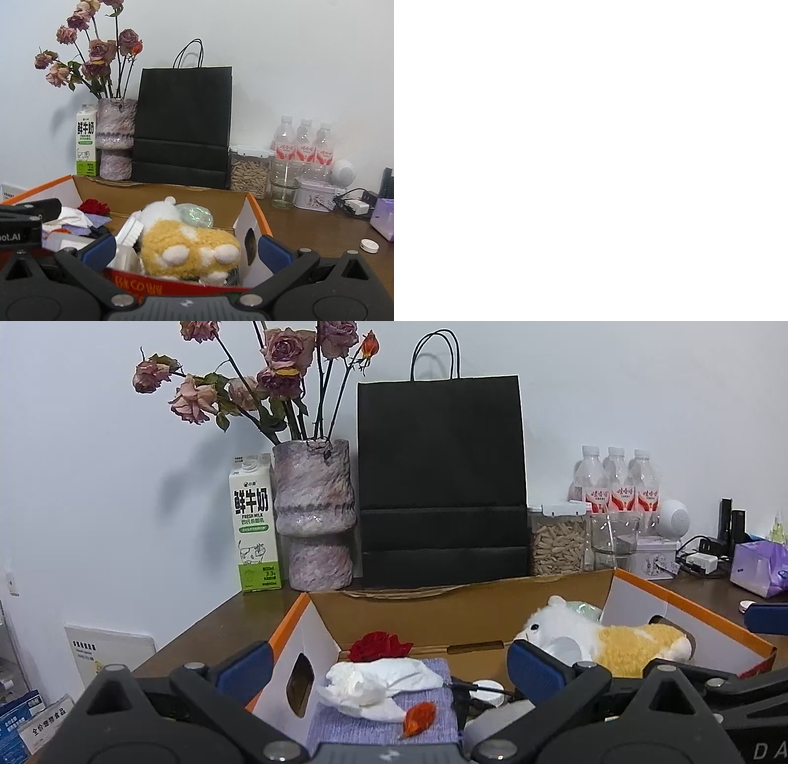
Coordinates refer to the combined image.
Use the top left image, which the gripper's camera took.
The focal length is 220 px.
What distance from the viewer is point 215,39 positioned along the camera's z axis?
0.613 m

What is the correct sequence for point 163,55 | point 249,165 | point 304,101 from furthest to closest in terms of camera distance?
point 163,55 → point 304,101 → point 249,165

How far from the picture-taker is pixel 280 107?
60.7 cm

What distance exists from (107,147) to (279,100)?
0.520 metres

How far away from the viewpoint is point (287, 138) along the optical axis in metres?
0.578

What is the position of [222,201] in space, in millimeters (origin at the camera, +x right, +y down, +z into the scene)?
(42, 66, 351)

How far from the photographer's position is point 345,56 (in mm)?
534

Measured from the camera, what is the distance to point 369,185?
0.572 m

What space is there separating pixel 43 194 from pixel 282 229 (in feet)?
1.387

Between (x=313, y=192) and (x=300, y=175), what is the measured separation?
57 mm

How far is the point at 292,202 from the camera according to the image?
1.622 feet

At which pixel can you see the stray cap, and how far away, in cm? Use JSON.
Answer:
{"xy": [368, 245], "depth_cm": 28.8}

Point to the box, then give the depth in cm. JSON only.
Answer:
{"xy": [256, 215], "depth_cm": 26.4}

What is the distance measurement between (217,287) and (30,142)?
3.534ft

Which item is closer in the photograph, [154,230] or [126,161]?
[154,230]

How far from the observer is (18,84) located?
0.799 meters

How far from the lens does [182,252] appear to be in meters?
0.180

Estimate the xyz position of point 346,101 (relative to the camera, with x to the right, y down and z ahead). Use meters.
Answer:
(0.472, -0.199, 0.557)

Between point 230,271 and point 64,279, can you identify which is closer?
point 64,279
